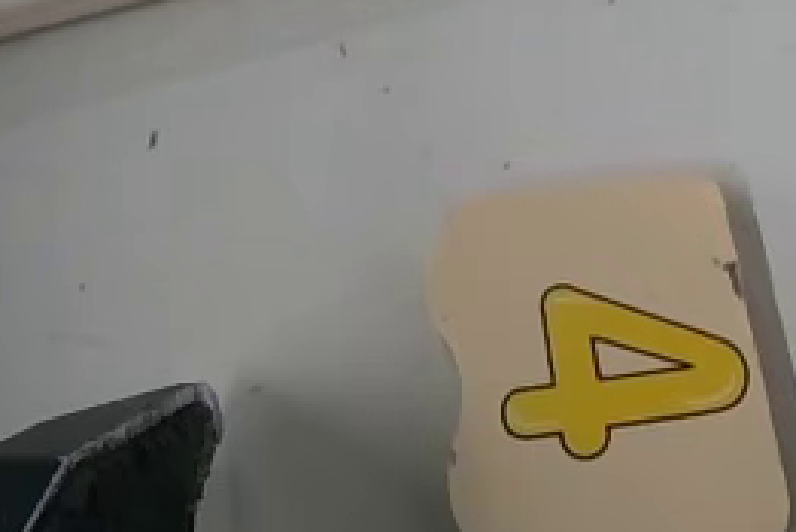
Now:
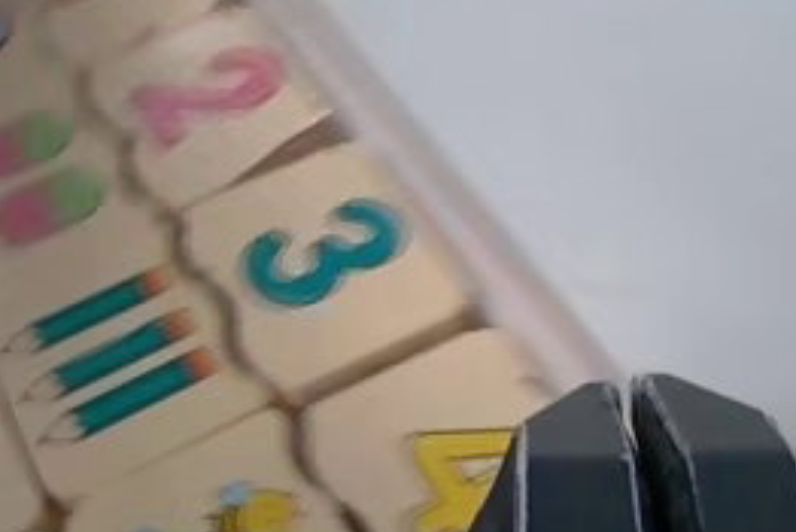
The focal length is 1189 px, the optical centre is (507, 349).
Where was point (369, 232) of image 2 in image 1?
out of view
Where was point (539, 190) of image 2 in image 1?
out of view
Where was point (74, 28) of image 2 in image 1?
out of view
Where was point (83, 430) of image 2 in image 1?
out of view
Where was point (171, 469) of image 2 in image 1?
out of view
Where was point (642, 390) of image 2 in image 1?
out of view
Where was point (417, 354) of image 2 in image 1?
out of view
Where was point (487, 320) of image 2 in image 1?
out of view
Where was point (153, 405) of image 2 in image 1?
out of view
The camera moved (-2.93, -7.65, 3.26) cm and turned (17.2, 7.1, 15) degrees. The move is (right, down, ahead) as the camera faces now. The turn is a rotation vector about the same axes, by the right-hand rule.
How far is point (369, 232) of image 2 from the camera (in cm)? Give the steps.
Match in image 1: out of view, so can't triangulate
Depth ~ 15.6 cm
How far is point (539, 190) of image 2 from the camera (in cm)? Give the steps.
Match in image 1: out of view, so can't triangulate
Depth ~ 16.4 cm
